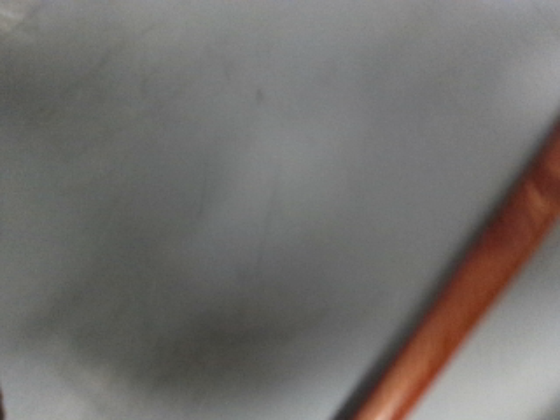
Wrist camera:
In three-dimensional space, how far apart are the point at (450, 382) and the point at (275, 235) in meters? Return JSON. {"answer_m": 0.051}
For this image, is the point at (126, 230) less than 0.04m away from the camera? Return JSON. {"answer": false}
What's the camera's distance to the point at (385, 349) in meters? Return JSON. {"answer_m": 0.113}
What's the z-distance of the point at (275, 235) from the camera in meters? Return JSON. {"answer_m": 0.108}
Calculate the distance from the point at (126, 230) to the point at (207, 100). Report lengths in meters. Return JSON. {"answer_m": 0.029}
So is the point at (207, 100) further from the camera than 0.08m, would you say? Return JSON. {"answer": true}
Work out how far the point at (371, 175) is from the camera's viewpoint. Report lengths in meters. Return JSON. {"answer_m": 0.112}
